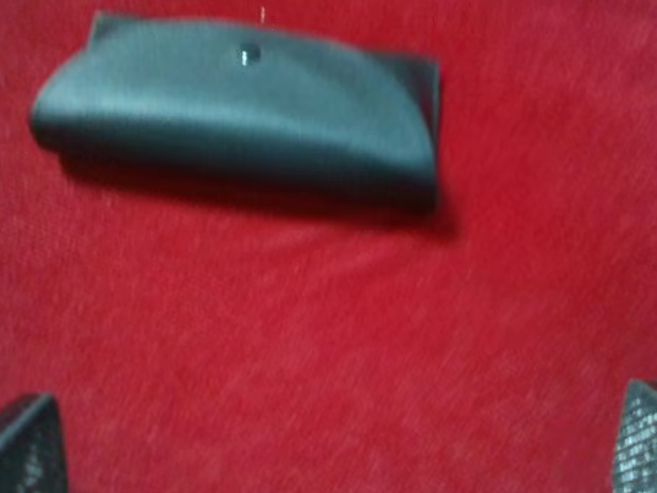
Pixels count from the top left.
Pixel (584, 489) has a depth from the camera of 300 mm.
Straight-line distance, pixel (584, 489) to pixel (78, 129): 252 mm.
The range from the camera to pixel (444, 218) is 326 mm.
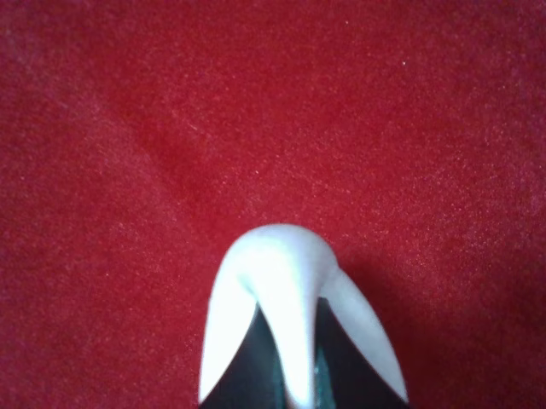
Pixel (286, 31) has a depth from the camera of 207 mm.
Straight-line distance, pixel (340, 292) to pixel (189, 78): 114 mm.
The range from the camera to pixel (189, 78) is 209 mm.
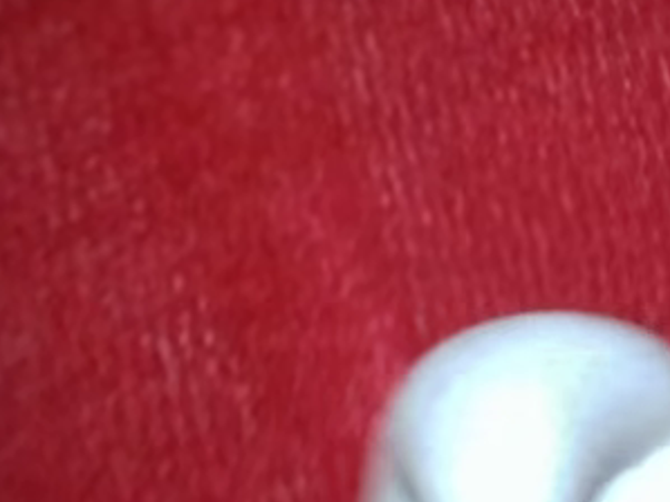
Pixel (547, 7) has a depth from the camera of 152 mm.
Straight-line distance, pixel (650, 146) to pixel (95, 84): 64 mm.
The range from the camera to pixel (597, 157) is 153 mm.
